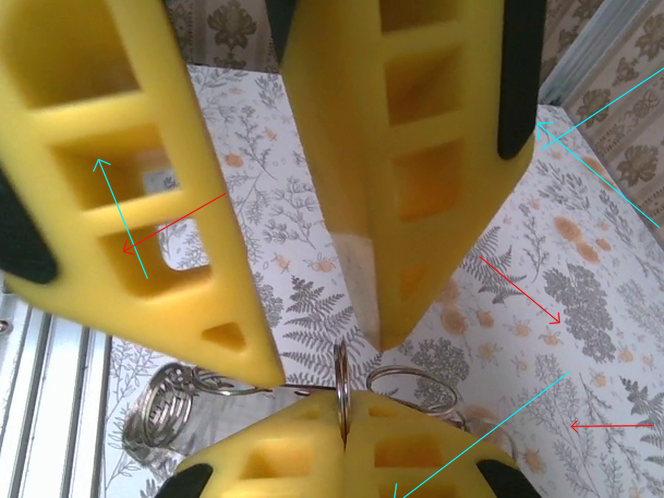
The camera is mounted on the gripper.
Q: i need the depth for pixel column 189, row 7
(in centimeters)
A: roughly 58.3 cm
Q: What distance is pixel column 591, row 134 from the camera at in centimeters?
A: roughly 75.7 cm
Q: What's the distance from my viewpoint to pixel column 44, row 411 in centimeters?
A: roughly 30.9 cm
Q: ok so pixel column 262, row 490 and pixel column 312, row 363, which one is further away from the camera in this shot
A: pixel column 312, row 363
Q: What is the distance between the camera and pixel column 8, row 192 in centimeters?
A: roughly 4.4 cm
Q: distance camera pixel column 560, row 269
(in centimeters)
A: roughly 52.3 cm
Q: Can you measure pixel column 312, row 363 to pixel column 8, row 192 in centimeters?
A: roughly 35.1 cm
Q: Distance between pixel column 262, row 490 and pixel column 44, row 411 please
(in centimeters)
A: roughly 33.3 cm
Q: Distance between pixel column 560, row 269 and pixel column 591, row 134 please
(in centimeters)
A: roughly 37.8 cm
